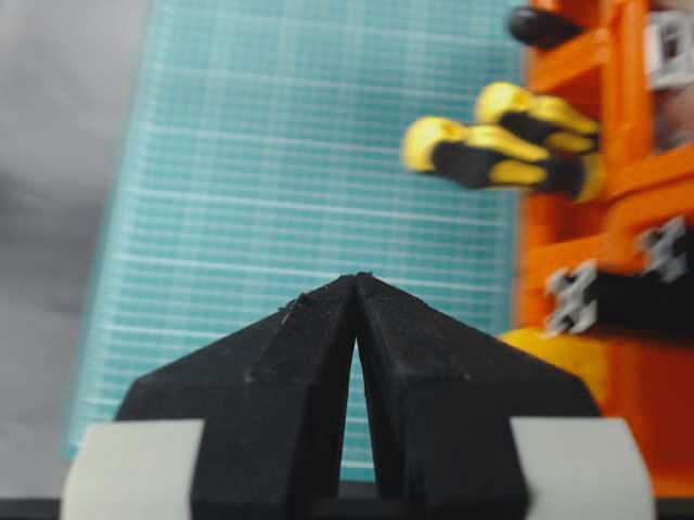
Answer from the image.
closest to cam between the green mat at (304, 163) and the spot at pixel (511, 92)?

the spot at pixel (511, 92)

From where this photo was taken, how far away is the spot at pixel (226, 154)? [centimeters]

~48.9 centimeters

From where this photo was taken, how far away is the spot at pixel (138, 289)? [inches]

~18.5 inches

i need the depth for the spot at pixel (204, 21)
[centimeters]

~50.7 centimeters

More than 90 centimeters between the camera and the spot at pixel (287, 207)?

nope

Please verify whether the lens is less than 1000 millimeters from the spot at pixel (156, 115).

yep

